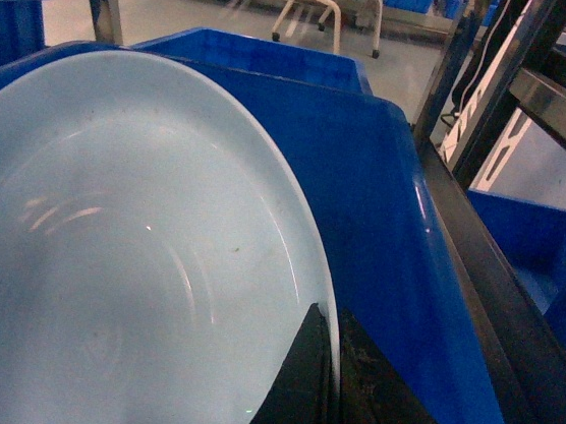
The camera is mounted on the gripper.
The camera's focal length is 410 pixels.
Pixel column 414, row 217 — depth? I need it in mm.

about 239 mm

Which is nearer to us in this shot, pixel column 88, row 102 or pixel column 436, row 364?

pixel column 88, row 102

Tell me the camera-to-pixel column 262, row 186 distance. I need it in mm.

about 110 mm

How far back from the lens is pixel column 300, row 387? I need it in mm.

about 70 mm

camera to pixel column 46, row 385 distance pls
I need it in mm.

about 128 mm

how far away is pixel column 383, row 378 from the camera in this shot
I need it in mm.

about 73 mm

